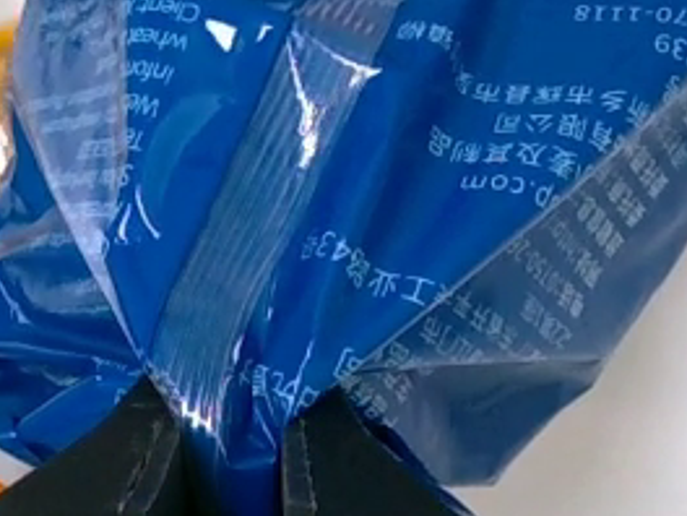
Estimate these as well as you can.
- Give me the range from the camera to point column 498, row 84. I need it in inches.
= 5.1
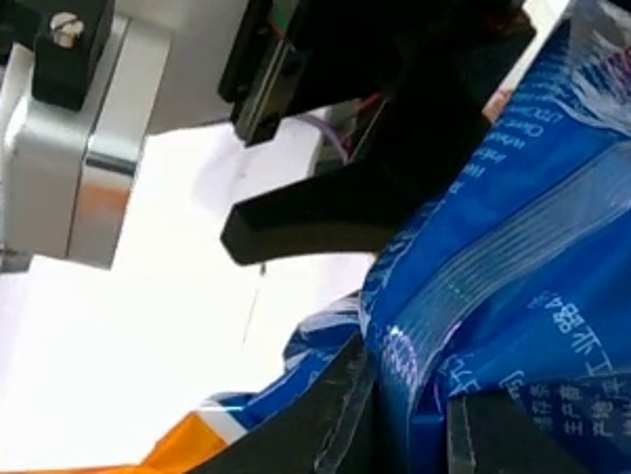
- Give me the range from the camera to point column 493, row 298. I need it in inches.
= 4.7
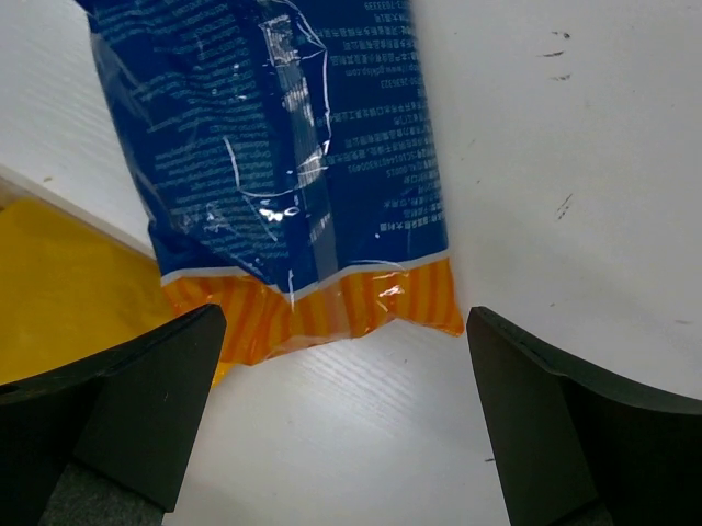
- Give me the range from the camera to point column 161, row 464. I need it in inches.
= 4.2
